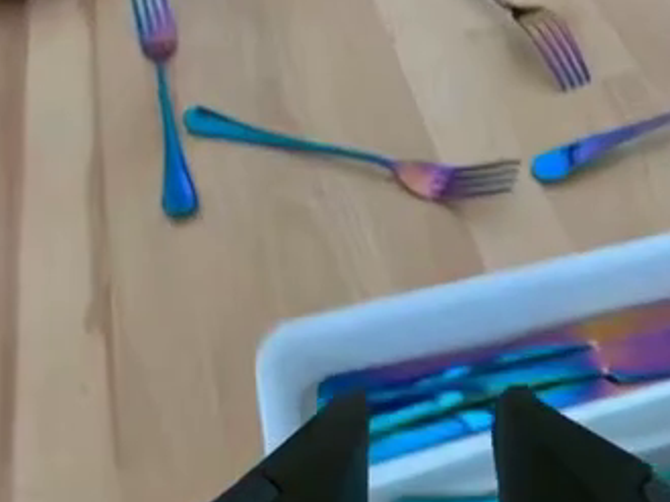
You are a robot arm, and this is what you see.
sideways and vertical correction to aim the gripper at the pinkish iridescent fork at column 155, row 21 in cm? left 15.8 centimeters / up 7.3 centimeters
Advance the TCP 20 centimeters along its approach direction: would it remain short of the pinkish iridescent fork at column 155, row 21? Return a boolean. true
